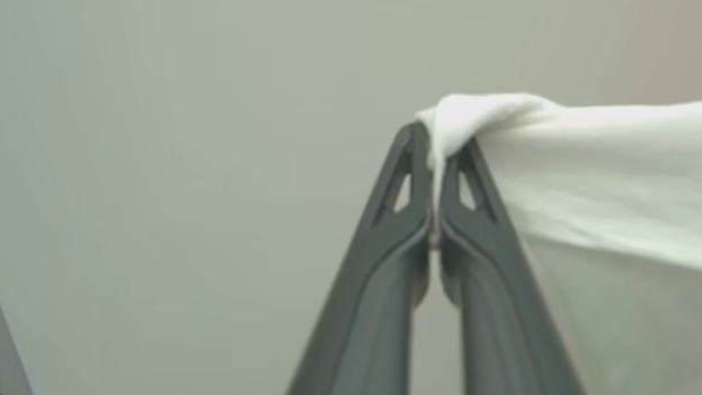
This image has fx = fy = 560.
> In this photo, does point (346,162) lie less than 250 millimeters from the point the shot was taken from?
no
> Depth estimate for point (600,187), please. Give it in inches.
I'd estimate 4.2 inches.
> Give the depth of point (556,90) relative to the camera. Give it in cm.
Its depth is about 29.5 centimeters.
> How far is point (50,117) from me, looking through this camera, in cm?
31.6 centimeters, roughly.
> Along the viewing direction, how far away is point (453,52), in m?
Depth: 0.288 meters.
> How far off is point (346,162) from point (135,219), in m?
About 0.148 meters apart.
